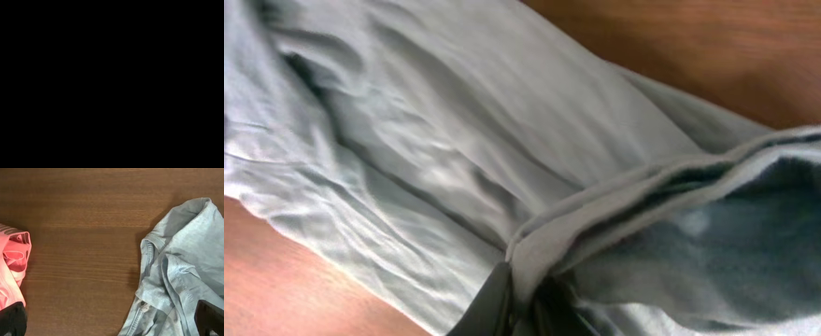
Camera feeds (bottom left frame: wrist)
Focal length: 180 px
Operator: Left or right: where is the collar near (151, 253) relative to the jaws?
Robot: The collar near (151, 253)? right.
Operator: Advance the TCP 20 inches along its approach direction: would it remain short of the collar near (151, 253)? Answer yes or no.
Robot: No.
